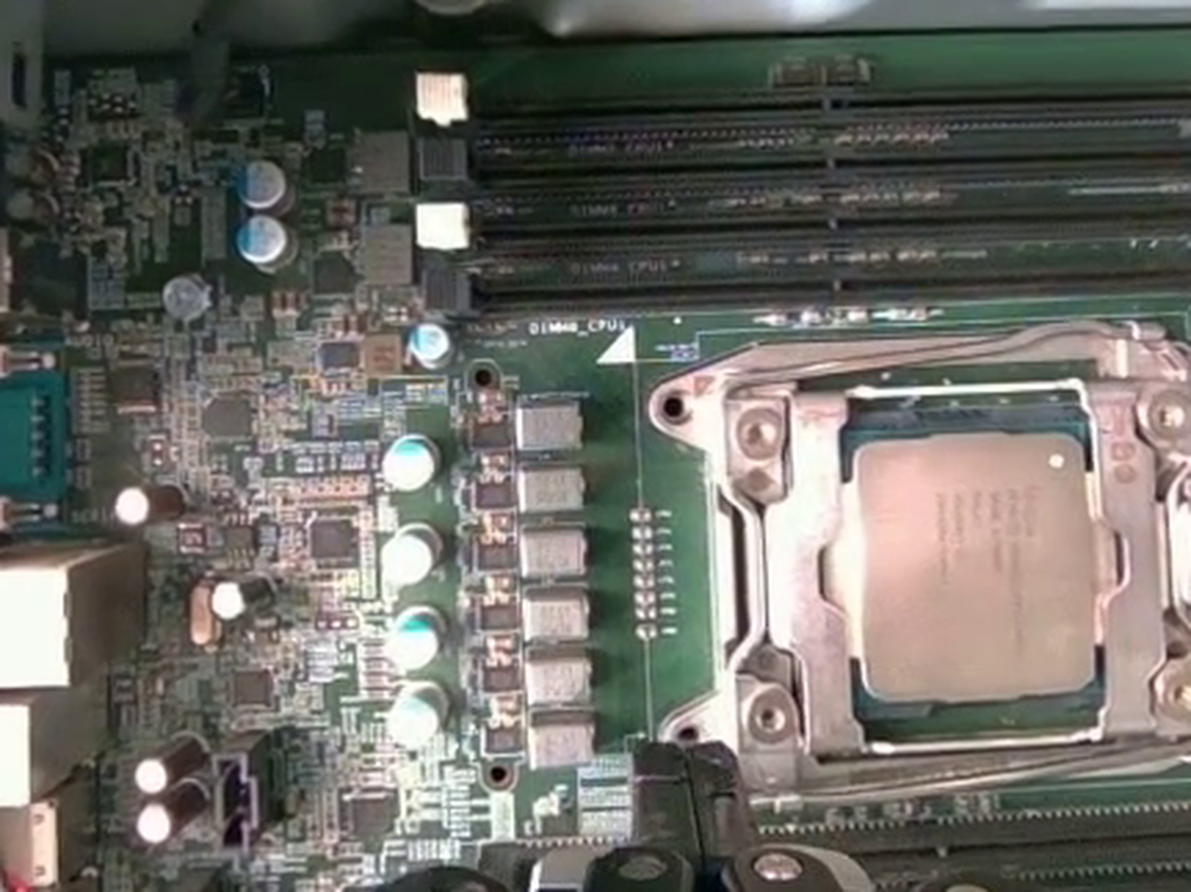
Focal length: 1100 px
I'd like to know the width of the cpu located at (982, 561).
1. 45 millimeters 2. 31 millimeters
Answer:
1. 45 millimeters
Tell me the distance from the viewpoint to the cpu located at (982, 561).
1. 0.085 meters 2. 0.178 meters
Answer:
2. 0.178 meters
